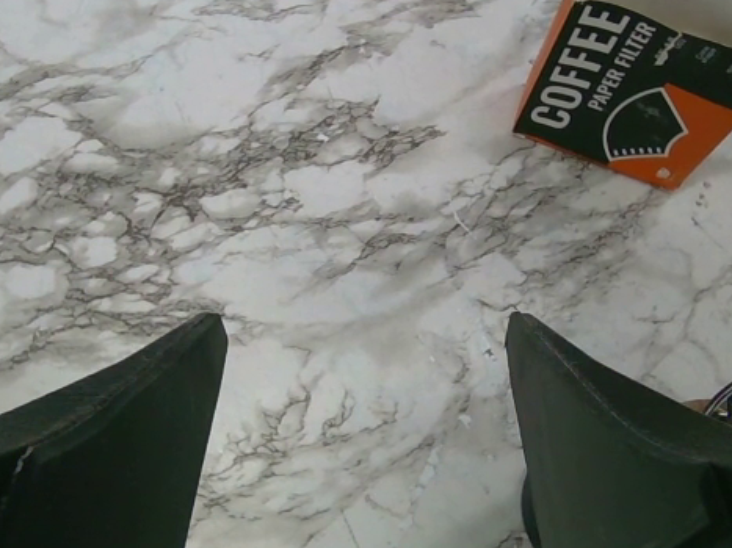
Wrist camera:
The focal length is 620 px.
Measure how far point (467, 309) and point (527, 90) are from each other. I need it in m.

Looks like 0.162 m.

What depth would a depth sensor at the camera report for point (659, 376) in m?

Depth: 0.409 m.

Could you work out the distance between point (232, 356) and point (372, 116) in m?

The distance is about 0.204 m.

